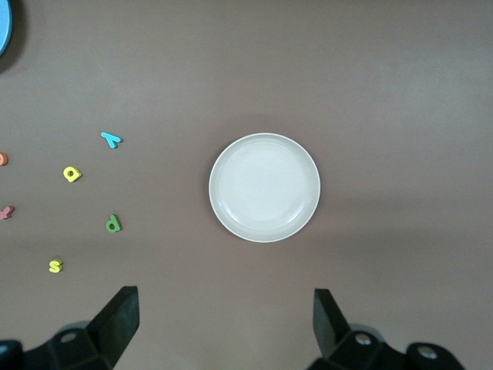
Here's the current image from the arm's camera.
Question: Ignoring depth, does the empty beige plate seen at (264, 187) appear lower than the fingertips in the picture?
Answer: No.

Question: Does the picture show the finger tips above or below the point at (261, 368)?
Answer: Above.

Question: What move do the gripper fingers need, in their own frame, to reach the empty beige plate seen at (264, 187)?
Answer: 0.044 m right, 0.012 m up and 0.391 m forward.

